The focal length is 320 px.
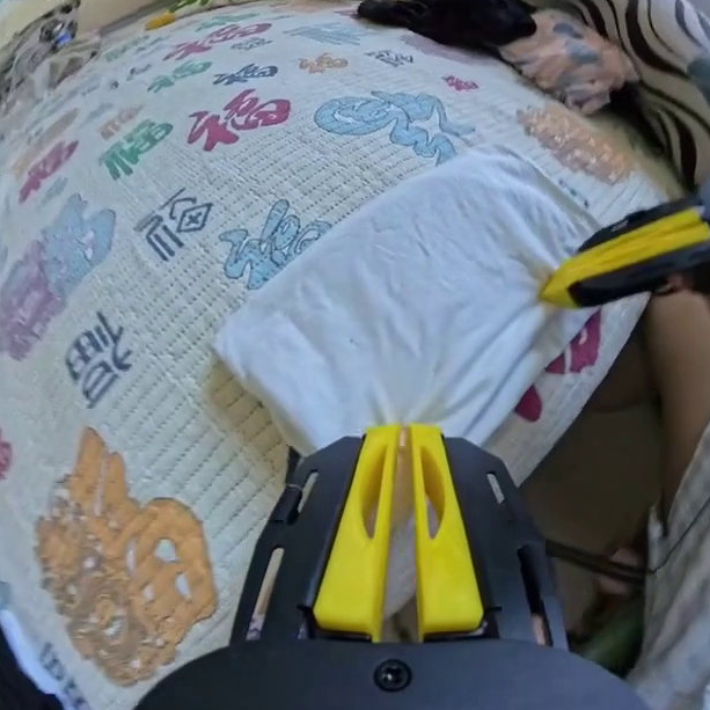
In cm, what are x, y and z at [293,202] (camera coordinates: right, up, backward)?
(-5.4, 13.1, -26.6)

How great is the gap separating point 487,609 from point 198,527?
0.199 meters

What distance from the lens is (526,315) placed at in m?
0.204

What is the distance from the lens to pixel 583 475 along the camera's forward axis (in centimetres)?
66.9

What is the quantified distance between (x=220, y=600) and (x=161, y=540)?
0.058 meters

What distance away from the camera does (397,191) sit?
0.223m

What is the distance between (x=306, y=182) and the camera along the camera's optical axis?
0.274m

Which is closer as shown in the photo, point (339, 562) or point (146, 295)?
point (339, 562)

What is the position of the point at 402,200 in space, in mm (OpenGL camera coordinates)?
(30, 111, -220)

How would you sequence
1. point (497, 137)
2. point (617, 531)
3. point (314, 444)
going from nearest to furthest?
point (314, 444) < point (497, 137) < point (617, 531)

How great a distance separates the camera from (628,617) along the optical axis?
0.145 m

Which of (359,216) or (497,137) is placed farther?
(497,137)

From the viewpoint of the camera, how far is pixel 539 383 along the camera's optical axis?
22.2 centimetres

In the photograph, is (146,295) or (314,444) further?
(146,295)

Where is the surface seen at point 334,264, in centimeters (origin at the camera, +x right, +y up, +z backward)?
(-1.4, 5.8, -20.8)

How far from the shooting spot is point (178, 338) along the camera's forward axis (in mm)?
228

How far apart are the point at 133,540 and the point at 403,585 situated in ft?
0.644

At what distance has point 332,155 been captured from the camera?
0.286m

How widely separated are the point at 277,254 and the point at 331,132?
6.43 inches

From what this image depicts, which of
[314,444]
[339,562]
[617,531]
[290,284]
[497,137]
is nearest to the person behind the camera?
[339,562]

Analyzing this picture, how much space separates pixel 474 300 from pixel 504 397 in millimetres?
66

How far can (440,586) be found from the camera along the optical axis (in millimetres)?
56

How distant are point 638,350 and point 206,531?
0.456 metres
